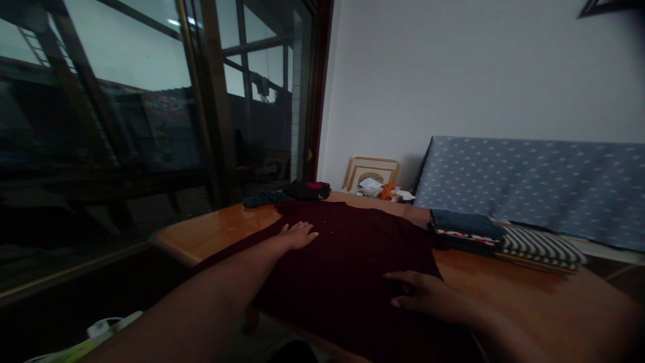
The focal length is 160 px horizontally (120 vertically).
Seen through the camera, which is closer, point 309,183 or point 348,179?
point 309,183

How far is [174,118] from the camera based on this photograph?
1.724 meters

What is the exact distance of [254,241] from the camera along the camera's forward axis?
46.9 centimetres

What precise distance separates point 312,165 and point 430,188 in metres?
1.047

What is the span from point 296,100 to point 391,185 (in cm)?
133.7

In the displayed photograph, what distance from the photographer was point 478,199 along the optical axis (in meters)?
1.204

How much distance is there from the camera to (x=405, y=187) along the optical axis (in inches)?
57.62

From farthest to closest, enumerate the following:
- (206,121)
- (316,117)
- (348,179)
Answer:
(348,179) → (316,117) → (206,121)

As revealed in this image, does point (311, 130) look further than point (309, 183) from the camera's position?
Yes

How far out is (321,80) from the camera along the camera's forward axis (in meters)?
1.282

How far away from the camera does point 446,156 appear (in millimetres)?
1166

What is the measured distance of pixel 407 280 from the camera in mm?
323

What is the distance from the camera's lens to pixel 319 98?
133.7cm

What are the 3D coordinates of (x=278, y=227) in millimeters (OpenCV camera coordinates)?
(-156, 189, 556)

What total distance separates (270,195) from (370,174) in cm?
112.3

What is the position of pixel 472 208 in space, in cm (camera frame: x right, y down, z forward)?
(115.1, 23.3, 124.9)

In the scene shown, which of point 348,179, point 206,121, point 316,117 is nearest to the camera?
point 206,121

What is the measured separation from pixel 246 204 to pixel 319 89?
132.9 cm

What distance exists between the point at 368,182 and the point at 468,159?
759mm

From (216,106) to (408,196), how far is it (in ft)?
4.713

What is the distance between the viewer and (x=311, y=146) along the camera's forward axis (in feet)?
4.976

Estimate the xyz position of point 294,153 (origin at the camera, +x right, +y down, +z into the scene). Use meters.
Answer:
(-0.305, -0.451, 1.647)
